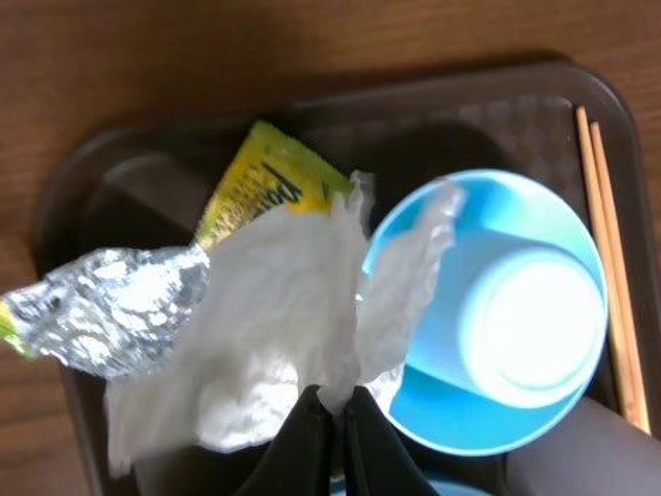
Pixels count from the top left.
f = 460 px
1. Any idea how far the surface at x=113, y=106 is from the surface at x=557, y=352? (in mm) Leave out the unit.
206
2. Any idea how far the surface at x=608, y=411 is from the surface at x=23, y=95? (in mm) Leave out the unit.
324
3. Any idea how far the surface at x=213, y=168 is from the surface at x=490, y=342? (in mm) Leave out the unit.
142
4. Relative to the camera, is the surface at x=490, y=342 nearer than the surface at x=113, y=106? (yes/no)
Yes.
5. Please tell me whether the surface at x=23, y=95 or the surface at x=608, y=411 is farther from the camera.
surface at x=608, y=411
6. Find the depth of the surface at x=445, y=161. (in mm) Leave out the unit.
236
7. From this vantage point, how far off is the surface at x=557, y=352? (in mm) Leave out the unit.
154
